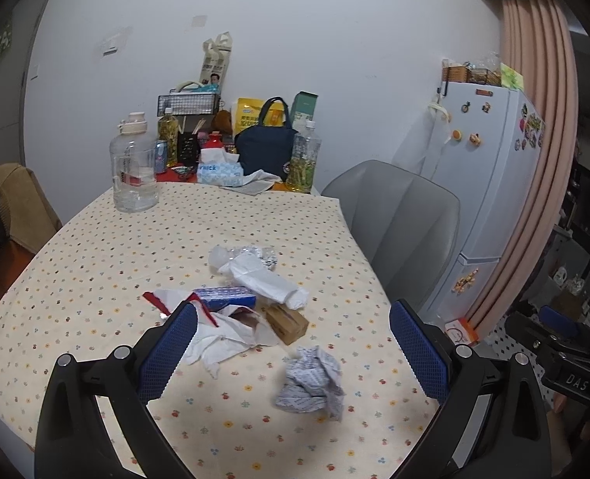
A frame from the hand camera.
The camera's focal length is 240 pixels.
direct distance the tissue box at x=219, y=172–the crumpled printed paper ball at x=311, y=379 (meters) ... 0.614
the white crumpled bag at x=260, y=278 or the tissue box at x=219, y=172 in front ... white crumpled bag
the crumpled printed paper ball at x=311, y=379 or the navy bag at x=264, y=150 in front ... crumpled printed paper ball
